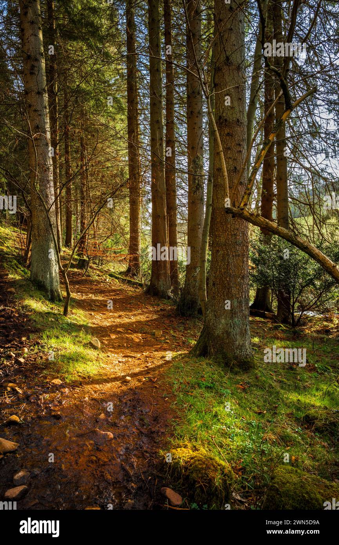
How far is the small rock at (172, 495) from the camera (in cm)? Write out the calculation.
Endpoints: (164, 487), (179, 506)
Actual size ≈ 18.8 cm
Apparent size = √((179 − 164)² + (506 − 487)²) = 24 px
Focal length ≈ 270 px
Distance = focal length × actual size / apparent size = 270 × 18.8 / 24 = 211.5 cm
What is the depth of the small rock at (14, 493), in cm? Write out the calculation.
Endpoints: (4, 497), (28, 489)
Actual size ≈ 17.2 cm
Apparent size = √((28 − 4)² + (497 − 489)²) = 25 px
Distance = focal length × actual size / apparent size = 270 × 17.2 / 25 = 185.8 cm
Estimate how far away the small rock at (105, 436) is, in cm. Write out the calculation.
Endpoints: (94, 436), (113, 436)
Actual size ≈ 17.8 cm
Apparent size = 113 − 94 = 19 px
Distance = focal length × actual size / apparent size = 270 × 17.8 / 19 = 252.9 cm
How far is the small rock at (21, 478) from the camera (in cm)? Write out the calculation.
Endpoints: (12, 477), (29, 477)
Actual size ≈ 12.2 cm
Apparent size = 29 − 12 = 17 px
Distance = focal length × actual size / apparent size = 270 × 12.2 / 17 = 193.8 cm
